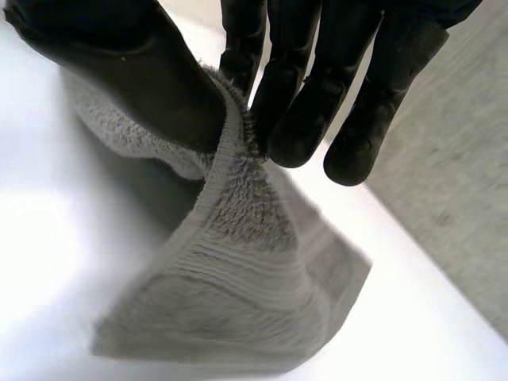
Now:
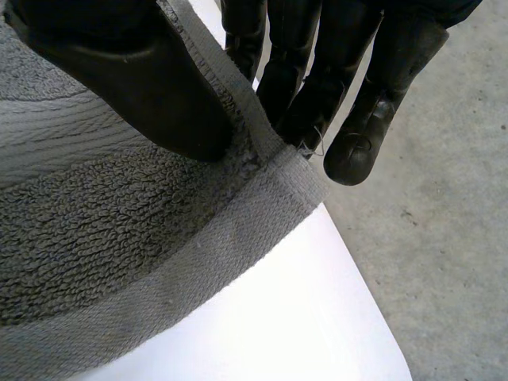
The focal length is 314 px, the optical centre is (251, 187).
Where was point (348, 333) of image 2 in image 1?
out of view
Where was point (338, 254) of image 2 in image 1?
[496, 345]
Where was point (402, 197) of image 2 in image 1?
out of view
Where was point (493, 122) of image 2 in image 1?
out of view
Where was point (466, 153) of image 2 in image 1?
out of view
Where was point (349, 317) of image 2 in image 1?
out of view
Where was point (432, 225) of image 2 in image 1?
out of view
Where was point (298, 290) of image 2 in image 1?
out of view
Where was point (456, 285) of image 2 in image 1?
out of view
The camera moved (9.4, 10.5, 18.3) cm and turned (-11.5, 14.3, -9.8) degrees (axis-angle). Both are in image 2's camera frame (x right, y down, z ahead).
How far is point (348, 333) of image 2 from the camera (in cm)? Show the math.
Same point in image 1: out of view, so can't triangulate
Depth ≈ 39.9 cm
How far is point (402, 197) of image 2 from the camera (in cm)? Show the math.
Same point in image 1: out of view, so can't triangulate
Depth ≈ 47.0 cm
